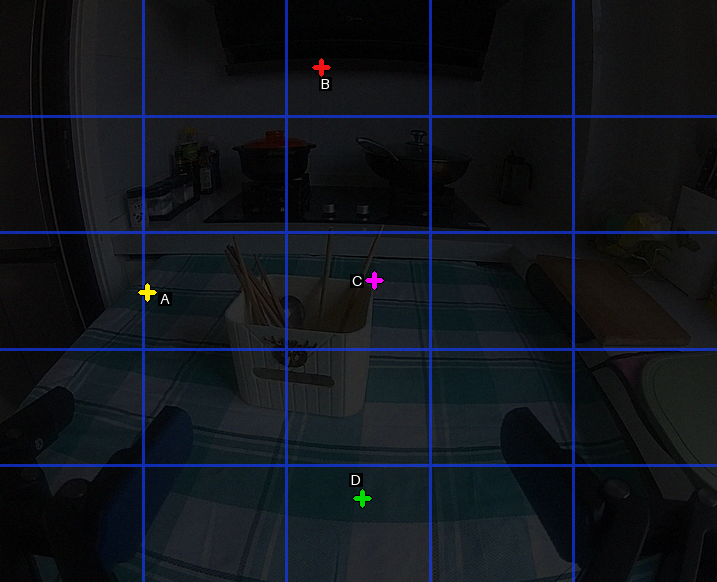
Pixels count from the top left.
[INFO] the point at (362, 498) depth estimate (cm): 33
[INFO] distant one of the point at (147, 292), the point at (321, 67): point at (321, 67)
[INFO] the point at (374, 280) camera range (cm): 77
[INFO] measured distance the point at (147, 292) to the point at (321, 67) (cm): 90
